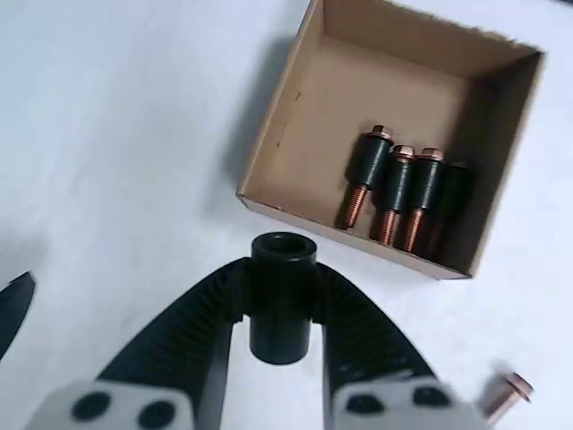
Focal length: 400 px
How far away from the viewer does the point at (156,35) sit?
[a] 55 millimetres [b] 100 millimetres [c] 323 millimetres [d] 179 millimetres
c
For the log: distance between the point at (218,207) and the cardboard box at (359,81)?
[a] 231 millimetres [b] 142 millimetres
b
I'm wondering how far the point at (103,272) is from the point at (277,392).
[a] 453 millimetres [b] 152 millimetres [c] 263 millimetres [d] 781 millimetres
b
Along the viewing direction, how far away is the point at (167,401)?
[a] 44 millimetres [b] 74 millimetres
b
